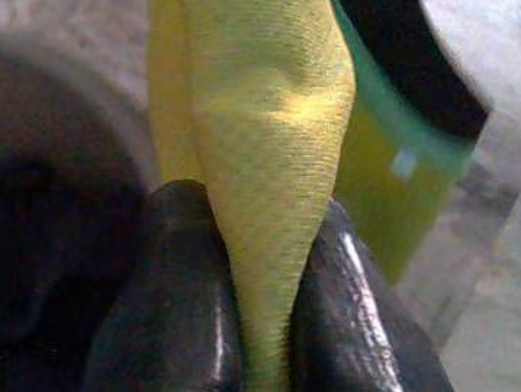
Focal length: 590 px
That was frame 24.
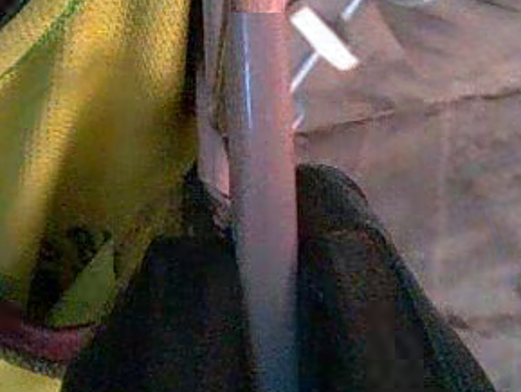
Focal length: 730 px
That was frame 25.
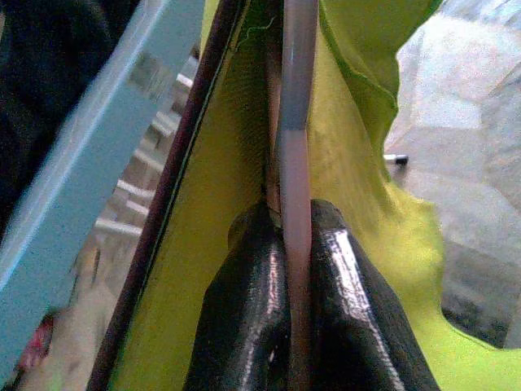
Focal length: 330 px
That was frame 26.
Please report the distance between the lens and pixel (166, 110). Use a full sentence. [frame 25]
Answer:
Seen from the camera, pixel (166, 110) lies at a depth of 11.2 cm.
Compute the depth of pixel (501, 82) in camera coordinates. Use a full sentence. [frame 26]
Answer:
The distance between the lens and pixel (501, 82) is 80.7 cm.
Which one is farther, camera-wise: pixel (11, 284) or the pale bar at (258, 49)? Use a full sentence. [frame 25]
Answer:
Between pixel (11, 284) and the pale bar at (258, 49), the one lying at greater depth is pixel (11, 284).
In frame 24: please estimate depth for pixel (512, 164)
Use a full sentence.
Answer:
Pixel (512, 164) sits 89.7 cm from the camera.
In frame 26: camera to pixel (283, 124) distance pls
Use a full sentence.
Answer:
The distance between the lens and pixel (283, 124) is 7.1 cm.
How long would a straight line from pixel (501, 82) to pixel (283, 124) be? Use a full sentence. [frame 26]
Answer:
The 3D distance between pixel (501, 82) and pixel (283, 124) comes to 97.1 cm.
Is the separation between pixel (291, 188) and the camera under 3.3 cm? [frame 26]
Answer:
No.
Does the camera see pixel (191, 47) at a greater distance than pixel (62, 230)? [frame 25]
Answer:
No.
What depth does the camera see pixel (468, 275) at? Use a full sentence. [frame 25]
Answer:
The range from the camera to pixel (468, 275) is 111.9 cm.
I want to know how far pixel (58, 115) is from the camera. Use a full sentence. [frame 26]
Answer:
The range from the camera to pixel (58, 115) is 33.9 cm.
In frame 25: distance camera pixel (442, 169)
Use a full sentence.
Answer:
The camera is separated from pixel (442, 169) by 121.5 cm.
